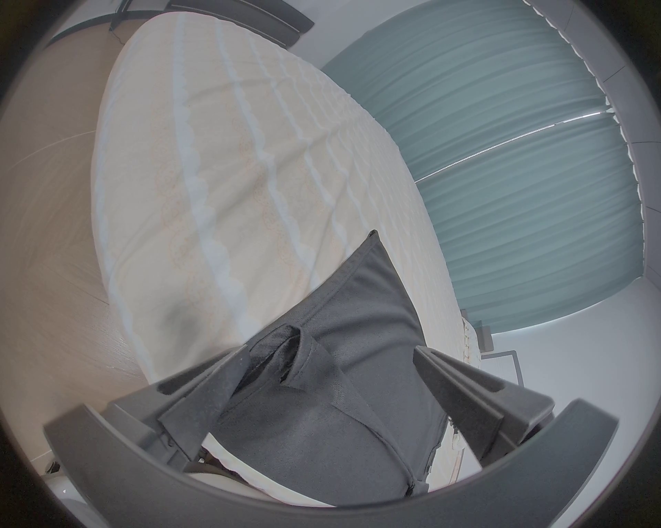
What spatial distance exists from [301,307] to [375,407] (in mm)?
166

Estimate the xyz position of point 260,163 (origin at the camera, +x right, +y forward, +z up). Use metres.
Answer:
(-0.066, 0.152, 0.098)

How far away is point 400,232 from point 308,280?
0.342m

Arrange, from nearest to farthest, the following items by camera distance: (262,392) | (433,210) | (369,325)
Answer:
(262,392) → (369,325) → (433,210)

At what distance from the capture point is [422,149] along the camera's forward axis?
1.251 m

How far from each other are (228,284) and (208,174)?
0.086 m

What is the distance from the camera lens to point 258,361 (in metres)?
0.107

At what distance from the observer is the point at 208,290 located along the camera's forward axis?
3.88 inches

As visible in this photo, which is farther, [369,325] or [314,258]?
[369,325]

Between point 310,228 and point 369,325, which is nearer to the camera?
point 310,228

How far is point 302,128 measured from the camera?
222mm

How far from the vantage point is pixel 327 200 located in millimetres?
220

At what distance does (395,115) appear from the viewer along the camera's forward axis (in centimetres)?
124.7

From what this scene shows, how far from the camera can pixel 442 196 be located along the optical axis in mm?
1317

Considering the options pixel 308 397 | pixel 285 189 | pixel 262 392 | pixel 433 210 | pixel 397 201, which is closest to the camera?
pixel 262 392

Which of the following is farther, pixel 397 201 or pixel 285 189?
pixel 397 201

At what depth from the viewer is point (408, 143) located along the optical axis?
1.293 m

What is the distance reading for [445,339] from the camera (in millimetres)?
576

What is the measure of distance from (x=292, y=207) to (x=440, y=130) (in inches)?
66.76

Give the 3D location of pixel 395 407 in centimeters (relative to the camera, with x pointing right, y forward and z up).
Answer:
(9.9, 21.1, -21.4)

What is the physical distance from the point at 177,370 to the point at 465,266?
1921 millimetres

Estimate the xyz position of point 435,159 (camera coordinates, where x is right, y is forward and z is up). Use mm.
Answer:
(895, 1226, 877)

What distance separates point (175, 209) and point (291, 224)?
0.099m
